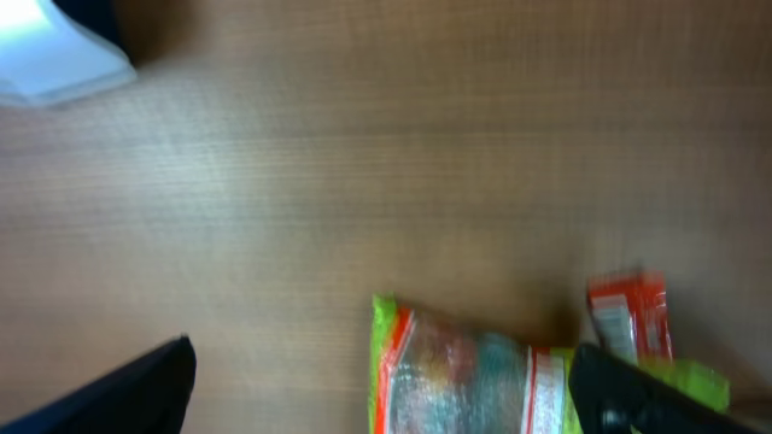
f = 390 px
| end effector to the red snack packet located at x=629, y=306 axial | 0.097 metres |
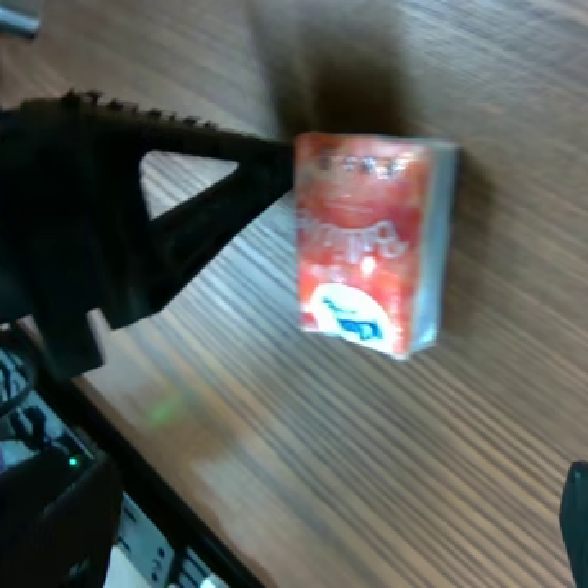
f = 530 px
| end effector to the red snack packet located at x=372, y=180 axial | 0.096 metres |
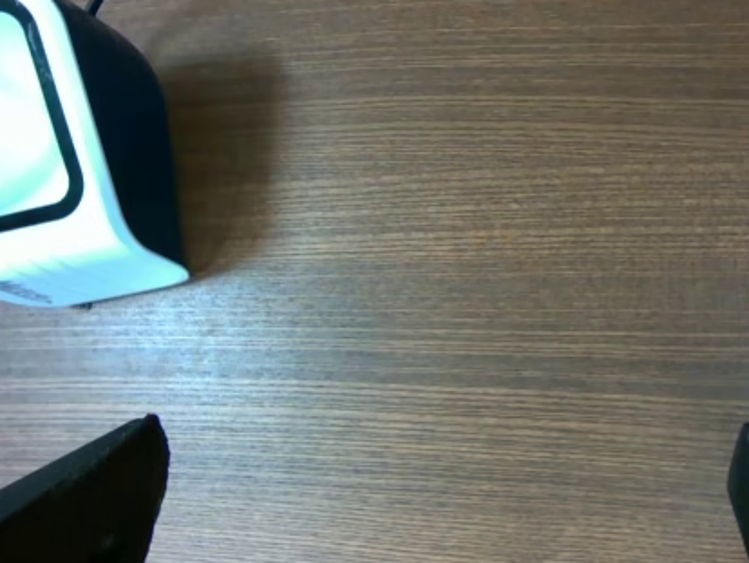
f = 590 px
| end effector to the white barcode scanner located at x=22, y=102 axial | 0.148 metres |
